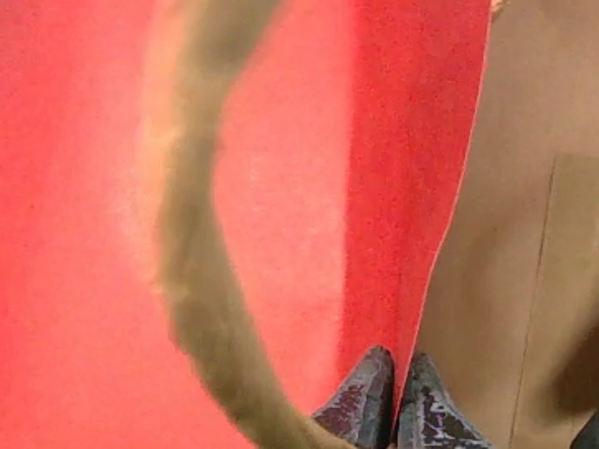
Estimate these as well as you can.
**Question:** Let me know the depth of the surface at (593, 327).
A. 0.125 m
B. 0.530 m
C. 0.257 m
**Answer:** C. 0.257 m

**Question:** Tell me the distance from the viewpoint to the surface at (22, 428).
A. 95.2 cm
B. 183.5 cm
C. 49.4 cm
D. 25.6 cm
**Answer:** D. 25.6 cm

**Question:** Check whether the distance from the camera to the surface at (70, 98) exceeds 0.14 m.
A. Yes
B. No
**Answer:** A. Yes

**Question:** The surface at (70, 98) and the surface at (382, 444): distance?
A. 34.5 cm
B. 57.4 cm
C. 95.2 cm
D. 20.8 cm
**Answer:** D. 20.8 cm

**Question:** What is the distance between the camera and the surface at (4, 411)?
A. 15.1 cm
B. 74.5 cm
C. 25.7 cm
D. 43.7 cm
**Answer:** C. 25.7 cm

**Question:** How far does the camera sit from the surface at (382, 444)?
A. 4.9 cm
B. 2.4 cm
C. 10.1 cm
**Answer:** C. 10.1 cm

